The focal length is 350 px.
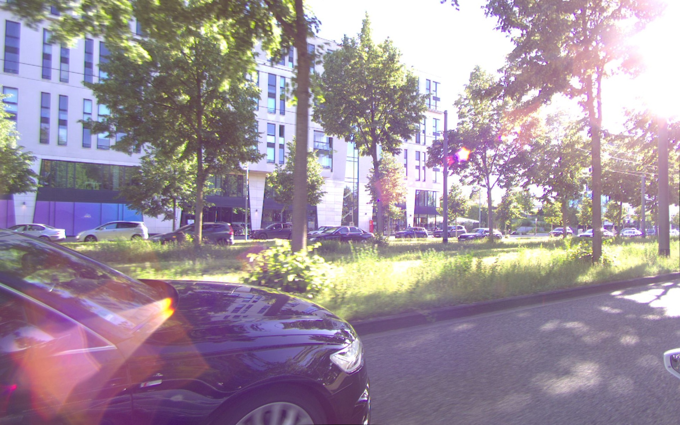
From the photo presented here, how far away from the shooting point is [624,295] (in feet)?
23.7

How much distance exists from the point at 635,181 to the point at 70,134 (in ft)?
182

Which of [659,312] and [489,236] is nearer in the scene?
[659,312]

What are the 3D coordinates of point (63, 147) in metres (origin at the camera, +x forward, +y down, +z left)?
(32.56, -6.09, 26.07)

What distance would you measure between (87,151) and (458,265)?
125ft

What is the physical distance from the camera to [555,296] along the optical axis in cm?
687

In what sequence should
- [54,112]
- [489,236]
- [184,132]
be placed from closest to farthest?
[184,132] → [489,236] → [54,112]

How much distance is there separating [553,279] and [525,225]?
7320 cm

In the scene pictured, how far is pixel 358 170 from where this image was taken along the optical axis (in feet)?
163

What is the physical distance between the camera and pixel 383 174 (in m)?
34.7

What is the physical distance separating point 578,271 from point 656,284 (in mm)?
1702

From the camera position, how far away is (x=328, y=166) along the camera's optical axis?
44711mm

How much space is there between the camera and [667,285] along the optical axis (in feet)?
27.5

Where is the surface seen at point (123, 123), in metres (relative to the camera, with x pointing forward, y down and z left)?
(15.79, -4.01, 9.92)

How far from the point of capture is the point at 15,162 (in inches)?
784

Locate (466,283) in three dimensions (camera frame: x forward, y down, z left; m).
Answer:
(6.74, 1.28, -2.40)

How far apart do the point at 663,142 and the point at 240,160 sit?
19.7m

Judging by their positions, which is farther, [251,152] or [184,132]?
[251,152]

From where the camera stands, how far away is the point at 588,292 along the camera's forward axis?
24.5 feet

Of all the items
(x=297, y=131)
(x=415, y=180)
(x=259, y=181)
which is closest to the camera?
(x=297, y=131)

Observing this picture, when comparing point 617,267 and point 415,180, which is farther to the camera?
point 415,180

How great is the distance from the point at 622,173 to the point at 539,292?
38664 millimetres

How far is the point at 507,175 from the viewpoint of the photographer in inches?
1067
